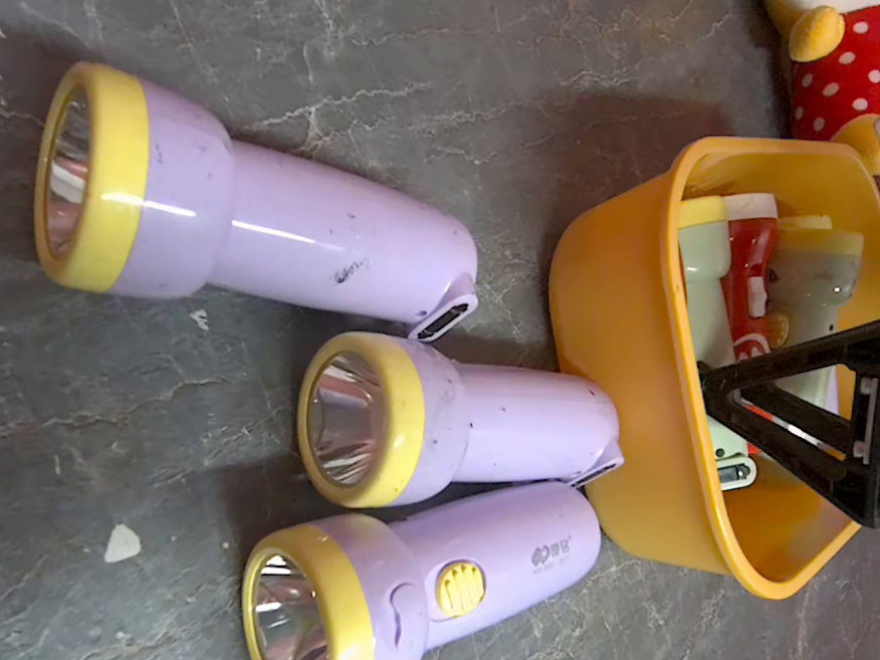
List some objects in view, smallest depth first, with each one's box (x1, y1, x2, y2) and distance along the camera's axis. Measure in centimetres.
1. purple flashlight: [35, 63, 477, 340], 13.7 cm
2. purple flashlight: [297, 333, 623, 508], 17.4 cm

